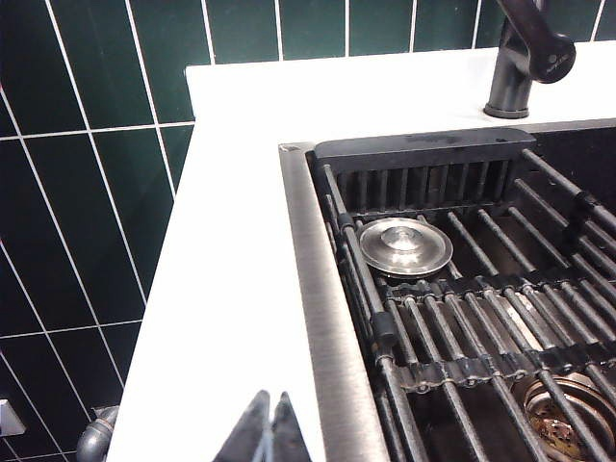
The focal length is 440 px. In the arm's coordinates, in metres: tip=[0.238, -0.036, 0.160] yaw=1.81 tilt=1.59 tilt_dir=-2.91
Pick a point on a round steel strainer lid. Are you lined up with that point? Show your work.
Round steel strainer lid: at (405, 247)
Going straight down, the gripper lands: below the image
Gap right in the image ~ 0.077 m
Gap up in the image ~ 0.255 m
Image right, in the arm's axes = (cos(yaw), sin(yaw)) = (cos(1.81), sin(1.81)) = (-0.237, 0.972)
Image up, in the arm's axes = (-sin(yaw), cos(yaw)) = (-0.972, -0.237)
Move = gap right * image right + gap up * image up = 0.077 * (-0.237, 0.972) + 0.255 * (-0.972, -0.237) = (-0.266, 0.014) m
Target = tip + move = (0.238, -0.036) + (-0.266, 0.014) = (-0.028, -0.022) m
Distance to move = sqrt((-0.266)**2 + 0.014**2) = 0.266 m
Lined up (within 0.02 m)? 0.266 >= 0.02, so no
